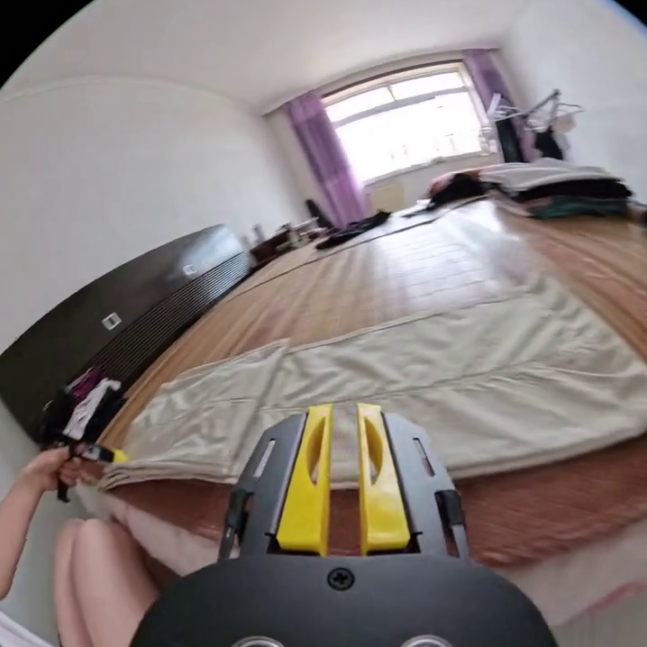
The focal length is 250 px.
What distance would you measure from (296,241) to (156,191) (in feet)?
5.114

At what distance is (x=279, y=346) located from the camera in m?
0.596

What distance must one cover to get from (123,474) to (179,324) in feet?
5.488

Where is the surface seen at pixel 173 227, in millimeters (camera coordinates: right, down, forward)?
(-1368, -937, 2089)

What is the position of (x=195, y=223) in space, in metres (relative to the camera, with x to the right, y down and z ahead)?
(-1.263, -1.047, 2.332)

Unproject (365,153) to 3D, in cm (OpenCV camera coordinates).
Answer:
(66.5, -301.9, 400.0)

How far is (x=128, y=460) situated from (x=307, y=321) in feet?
1.970

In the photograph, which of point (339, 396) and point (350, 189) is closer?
point (339, 396)

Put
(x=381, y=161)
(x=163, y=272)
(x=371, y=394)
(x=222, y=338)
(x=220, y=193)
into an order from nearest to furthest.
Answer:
(x=371, y=394)
(x=222, y=338)
(x=163, y=272)
(x=220, y=193)
(x=381, y=161)

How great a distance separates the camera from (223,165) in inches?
112.08

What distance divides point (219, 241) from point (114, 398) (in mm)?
1999

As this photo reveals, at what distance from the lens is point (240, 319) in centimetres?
109.5

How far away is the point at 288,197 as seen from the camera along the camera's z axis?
4097 mm

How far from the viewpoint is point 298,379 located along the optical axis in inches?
18.46

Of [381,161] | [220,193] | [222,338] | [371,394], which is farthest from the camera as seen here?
[381,161]

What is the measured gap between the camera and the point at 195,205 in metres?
2.368

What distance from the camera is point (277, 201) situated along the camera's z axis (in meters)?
3.773

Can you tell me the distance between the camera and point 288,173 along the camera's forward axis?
4315mm

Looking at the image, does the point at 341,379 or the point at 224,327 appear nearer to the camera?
the point at 341,379

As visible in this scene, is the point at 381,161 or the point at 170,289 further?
the point at 381,161

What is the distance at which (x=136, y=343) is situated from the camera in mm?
1526

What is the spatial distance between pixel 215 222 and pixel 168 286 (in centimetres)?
104.6

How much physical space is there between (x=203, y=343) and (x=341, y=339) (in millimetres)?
777
